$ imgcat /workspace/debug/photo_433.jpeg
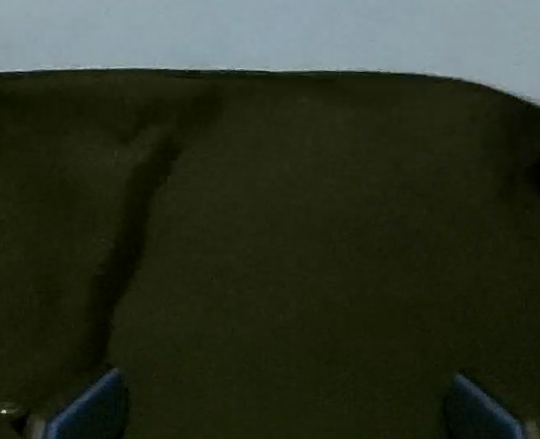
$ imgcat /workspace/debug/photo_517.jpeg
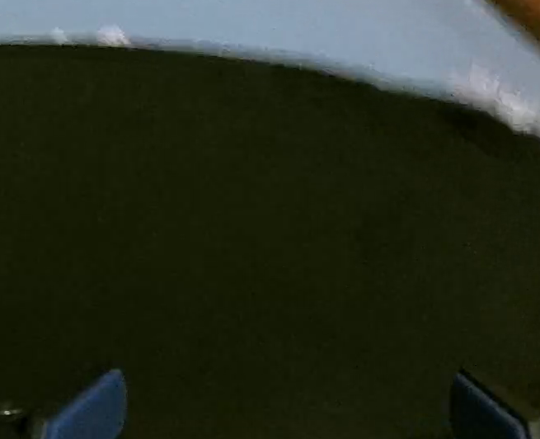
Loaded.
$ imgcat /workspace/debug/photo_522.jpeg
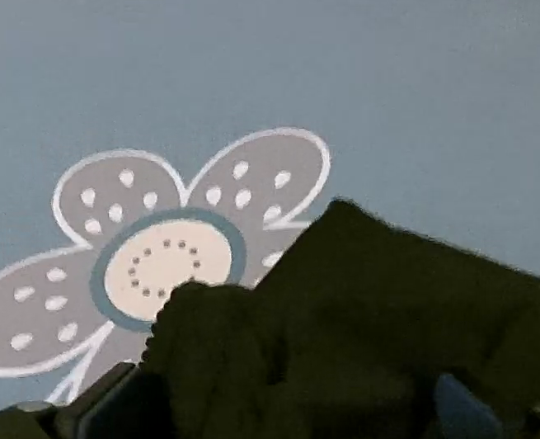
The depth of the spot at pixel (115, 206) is 24.4 cm.
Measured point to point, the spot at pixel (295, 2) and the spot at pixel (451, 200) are 16.7 cm apart.
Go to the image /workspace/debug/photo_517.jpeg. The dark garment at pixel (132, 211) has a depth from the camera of 23.7 cm.
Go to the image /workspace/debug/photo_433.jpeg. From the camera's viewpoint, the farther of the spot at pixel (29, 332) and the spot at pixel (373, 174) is the spot at pixel (373, 174).
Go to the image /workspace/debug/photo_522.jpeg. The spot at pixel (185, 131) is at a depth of 27.1 cm.
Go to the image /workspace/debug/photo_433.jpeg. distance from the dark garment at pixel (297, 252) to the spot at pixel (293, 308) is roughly 1.9 cm
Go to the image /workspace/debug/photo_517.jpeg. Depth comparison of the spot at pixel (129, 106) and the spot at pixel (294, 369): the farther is the spot at pixel (129, 106).
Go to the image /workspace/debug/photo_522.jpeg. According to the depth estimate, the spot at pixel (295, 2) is 33.9 cm from the camera.
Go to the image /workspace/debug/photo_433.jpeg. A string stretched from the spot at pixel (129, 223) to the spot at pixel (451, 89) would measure 13.3 cm.
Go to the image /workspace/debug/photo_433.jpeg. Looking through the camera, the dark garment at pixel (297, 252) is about 17.6 cm away.
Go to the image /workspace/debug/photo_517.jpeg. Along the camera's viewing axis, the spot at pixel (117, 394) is 13.3 cm out.
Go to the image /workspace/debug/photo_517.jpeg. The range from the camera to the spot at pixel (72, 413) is 11.2 cm.
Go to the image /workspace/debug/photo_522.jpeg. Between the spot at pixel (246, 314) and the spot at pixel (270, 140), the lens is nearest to the spot at pixel (246, 314).
